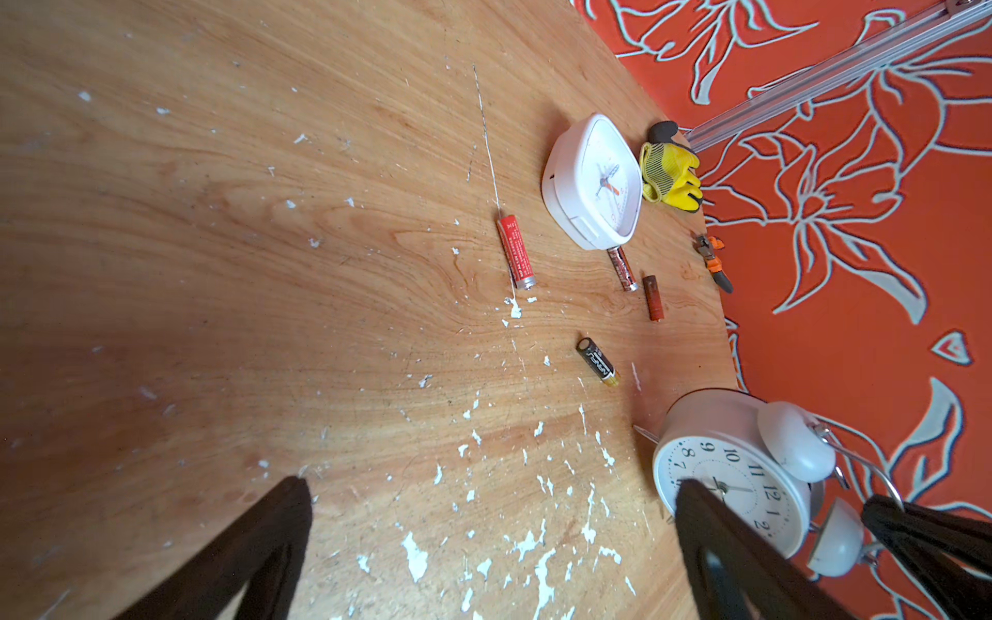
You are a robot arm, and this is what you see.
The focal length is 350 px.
Q1. As seen in this image, should the gripper go up or down to move toward the alarm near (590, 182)?
A1. up

Q2. Looking at this shot, is the red battery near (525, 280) on the left side of the fingertips? Yes or no?
A2. no

Q3. Does the gripper undershoot the alarm with its fingertips when it advances 10 cm in its pointing direction? Yes or no?
A3. yes

Q4. which way from the alarm are the jaws in the image, right or left?
A4. left

Q5. Is advancing the gripper 26 cm enough to take its fingertips past the red battery? Yes or no?
A5. yes

Q6. In this photo, would you say the red battery is down or up from the alarm?
A6. down

